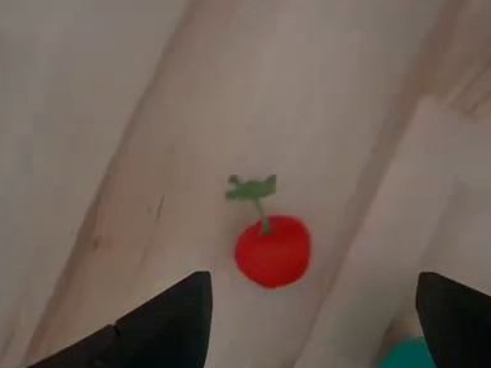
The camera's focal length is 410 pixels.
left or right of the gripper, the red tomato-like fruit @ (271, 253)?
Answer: left
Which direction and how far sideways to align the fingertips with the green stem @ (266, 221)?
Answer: left 1.7 cm
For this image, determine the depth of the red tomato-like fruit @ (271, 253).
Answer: about 20.0 cm
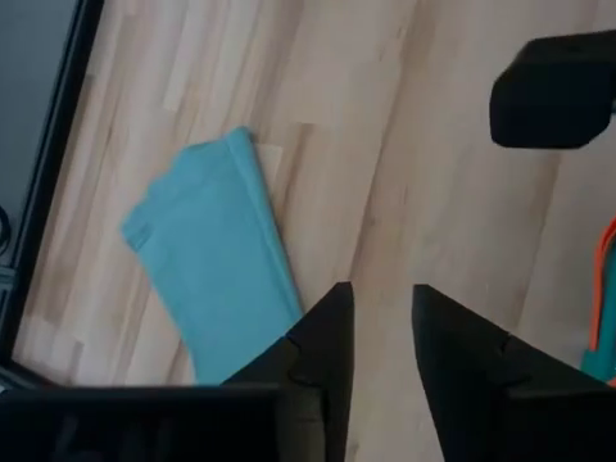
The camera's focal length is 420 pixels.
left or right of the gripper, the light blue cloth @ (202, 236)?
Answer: left
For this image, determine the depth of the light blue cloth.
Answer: about 39.9 cm
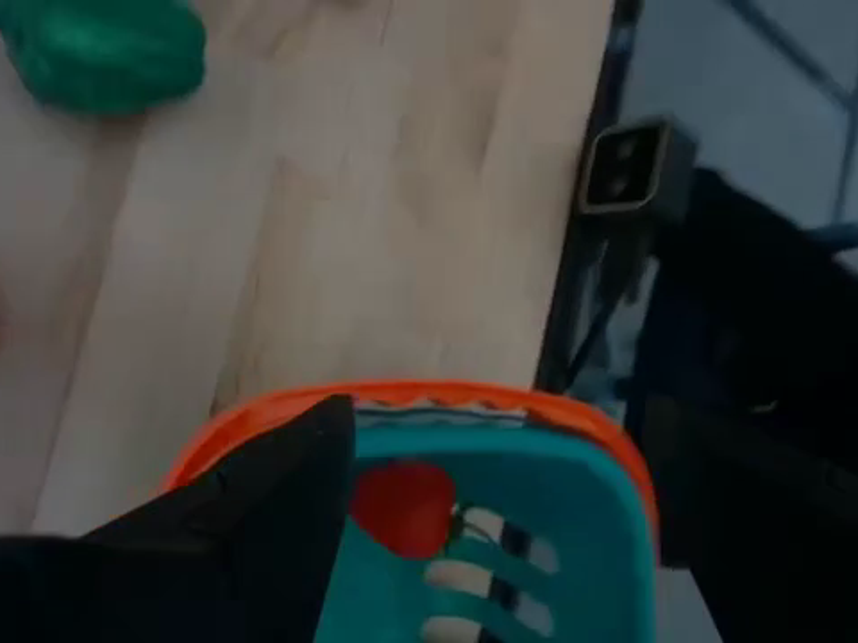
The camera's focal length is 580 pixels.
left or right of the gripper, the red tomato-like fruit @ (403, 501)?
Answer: left
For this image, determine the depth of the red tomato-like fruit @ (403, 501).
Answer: about 23.5 cm
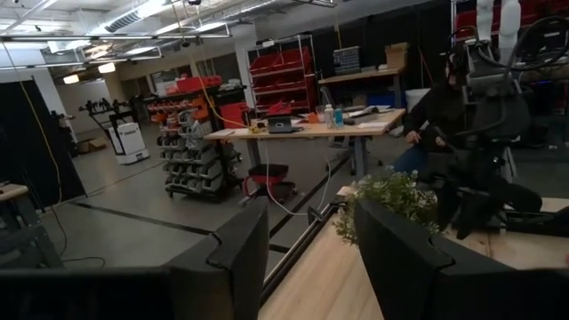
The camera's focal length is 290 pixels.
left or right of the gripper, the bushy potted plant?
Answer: right
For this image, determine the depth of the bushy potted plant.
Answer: about 52.1 cm
